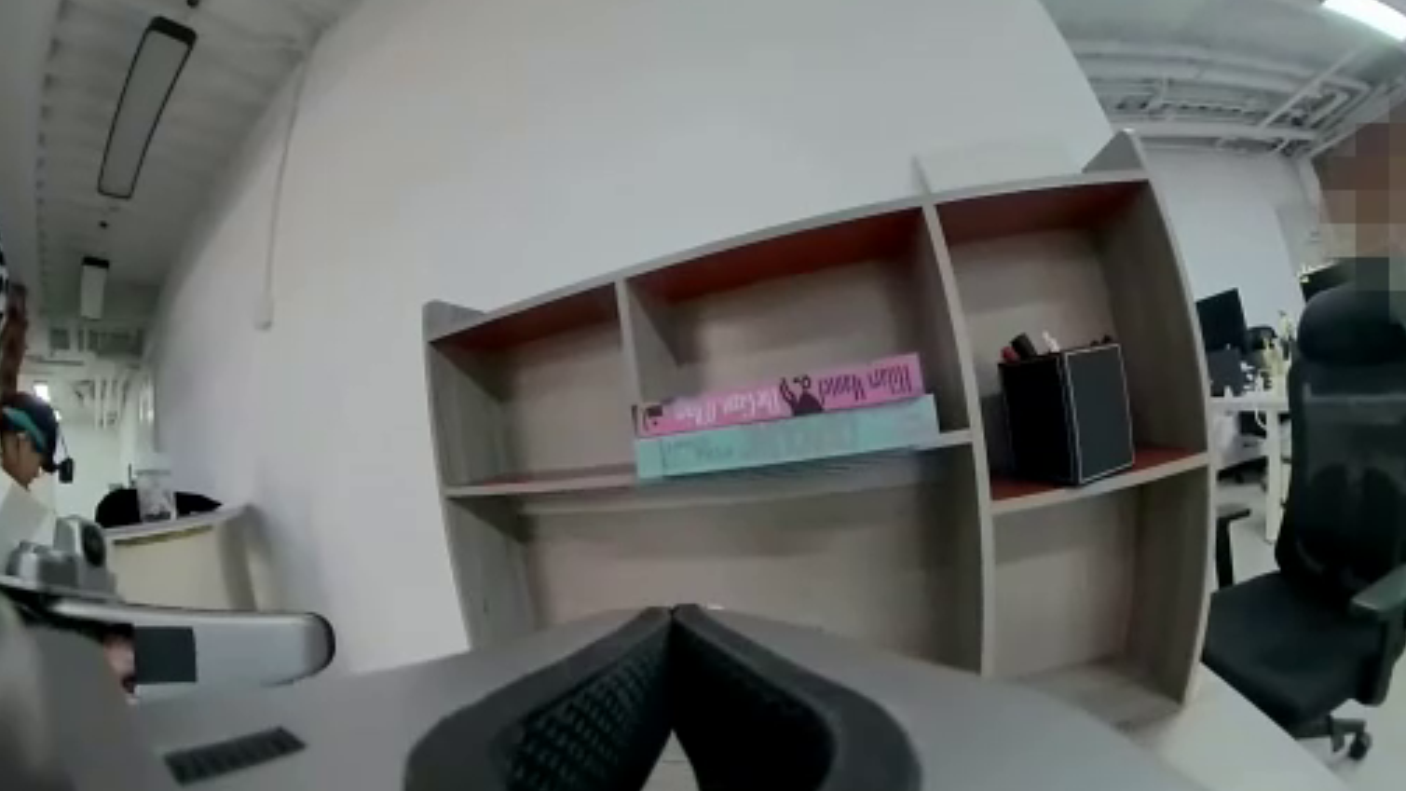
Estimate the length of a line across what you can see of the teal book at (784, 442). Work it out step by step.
Actual size: about 24.3 cm
Endpoints: (639, 465), (935, 419)
Size in the image = sqrt((935 - 639)^2 + (465 - 419)^2) = 300 px
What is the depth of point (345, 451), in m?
0.905
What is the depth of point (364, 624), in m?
0.903
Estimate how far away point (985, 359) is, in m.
0.434
